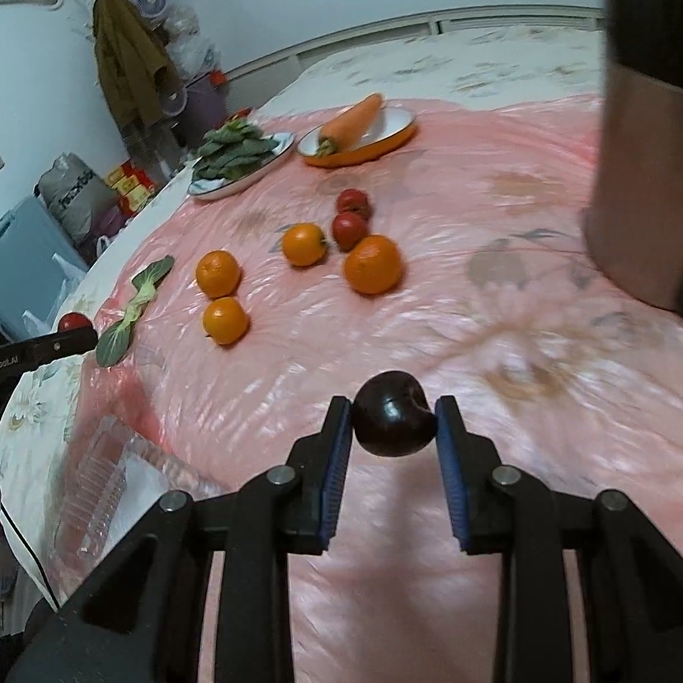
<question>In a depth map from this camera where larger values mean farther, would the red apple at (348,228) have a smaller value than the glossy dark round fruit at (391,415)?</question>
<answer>No.</answer>
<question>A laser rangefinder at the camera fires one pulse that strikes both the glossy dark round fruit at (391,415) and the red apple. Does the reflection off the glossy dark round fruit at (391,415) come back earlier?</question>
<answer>Yes.</answer>
